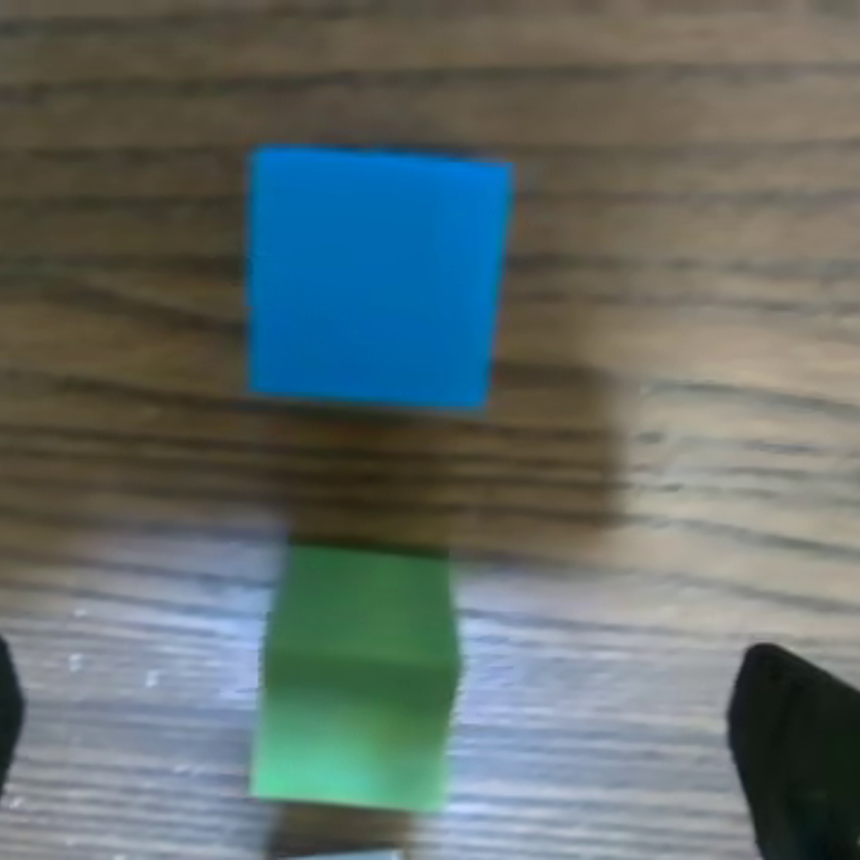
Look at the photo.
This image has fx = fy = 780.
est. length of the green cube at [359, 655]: 4 centimeters
